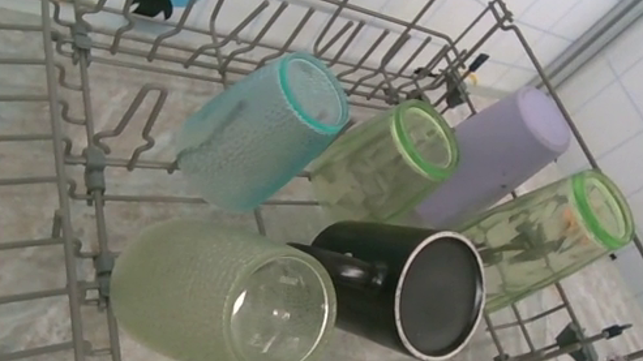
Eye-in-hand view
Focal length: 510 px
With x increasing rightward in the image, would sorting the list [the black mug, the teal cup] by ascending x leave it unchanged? No
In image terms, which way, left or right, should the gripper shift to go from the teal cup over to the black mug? Right
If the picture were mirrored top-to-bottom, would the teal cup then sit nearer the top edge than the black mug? No
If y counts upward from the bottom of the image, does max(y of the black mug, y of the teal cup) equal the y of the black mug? No
